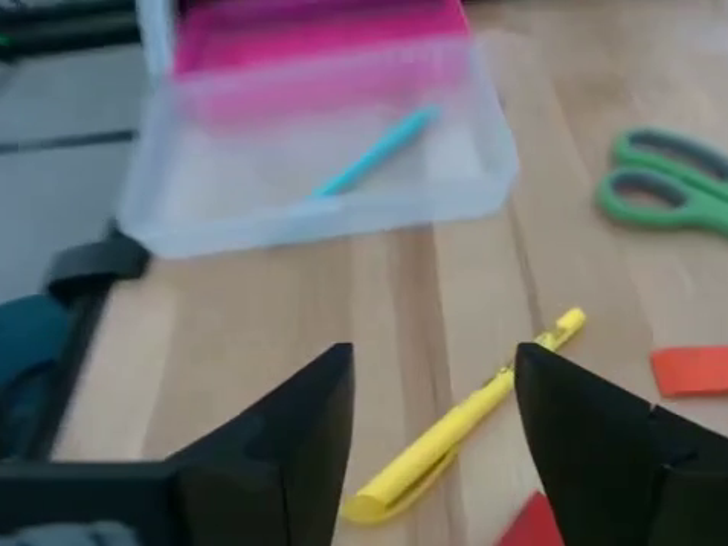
Picture a shutter sliding up over the image from the bottom. Which gets covered first: the yellow highlighter at (392, 490) or the teal pen at (400, 136)?
the yellow highlighter
When rendering a z-buffer whose values increase with distance from the camera, which has the smaller value, the yellow highlighter at (392, 490) or the teal pen at (400, 136)?
the yellow highlighter
